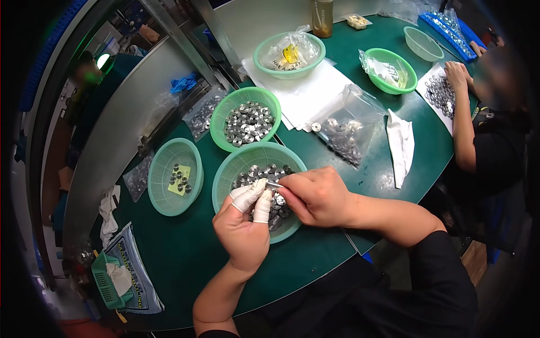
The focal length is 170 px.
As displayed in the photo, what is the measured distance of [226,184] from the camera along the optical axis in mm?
359

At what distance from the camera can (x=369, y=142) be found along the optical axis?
34.7 cm

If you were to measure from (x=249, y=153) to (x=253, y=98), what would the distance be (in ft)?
0.50

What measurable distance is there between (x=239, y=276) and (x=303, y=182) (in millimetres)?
173

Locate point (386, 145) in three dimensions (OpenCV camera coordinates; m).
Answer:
(0.261, -0.061, 0.340)

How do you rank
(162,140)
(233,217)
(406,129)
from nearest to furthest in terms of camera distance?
(233,217) < (406,129) < (162,140)

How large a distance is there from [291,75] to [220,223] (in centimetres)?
36.4

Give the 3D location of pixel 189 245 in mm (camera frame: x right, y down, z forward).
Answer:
(-228, 195, 391)

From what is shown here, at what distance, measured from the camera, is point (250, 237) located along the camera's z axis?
214 millimetres

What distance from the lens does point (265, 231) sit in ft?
0.74

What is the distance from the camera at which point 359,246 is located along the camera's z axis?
30.6cm

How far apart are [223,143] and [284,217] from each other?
203 millimetres

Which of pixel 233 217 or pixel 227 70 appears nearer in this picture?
pixel 233 217

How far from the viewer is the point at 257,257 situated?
217mm

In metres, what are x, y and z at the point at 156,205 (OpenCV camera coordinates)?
(-0.296, 0.085, 0.354)

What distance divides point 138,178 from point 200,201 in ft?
0.88

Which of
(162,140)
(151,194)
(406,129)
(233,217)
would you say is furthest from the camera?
(162,140)

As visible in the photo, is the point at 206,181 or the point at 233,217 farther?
the point at 206,181

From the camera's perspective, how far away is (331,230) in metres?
0.34

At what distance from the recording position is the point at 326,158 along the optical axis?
0.37 metres

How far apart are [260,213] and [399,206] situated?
0.790 ft

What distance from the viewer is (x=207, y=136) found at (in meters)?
0.43

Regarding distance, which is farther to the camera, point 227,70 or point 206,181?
point 227,70
